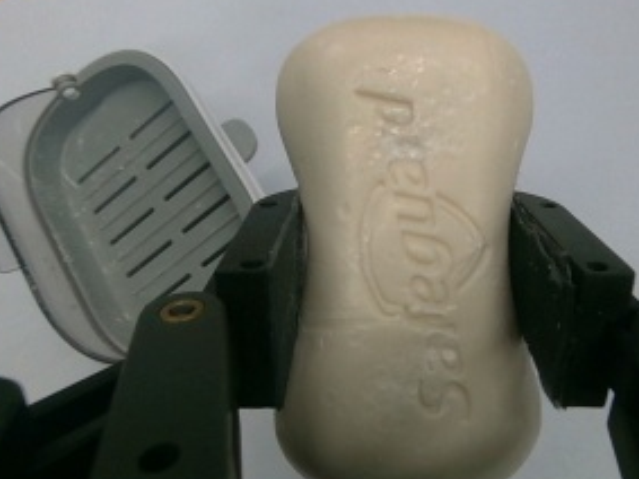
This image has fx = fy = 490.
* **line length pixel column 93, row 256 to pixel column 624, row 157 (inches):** 9.7
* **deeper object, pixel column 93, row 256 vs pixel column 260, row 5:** pixel column 260, row 5
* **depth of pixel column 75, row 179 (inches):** 8.8
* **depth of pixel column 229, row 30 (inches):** 10.2
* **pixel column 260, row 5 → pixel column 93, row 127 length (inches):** 4.2
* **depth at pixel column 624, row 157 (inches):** 8.8
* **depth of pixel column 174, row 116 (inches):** 8.2
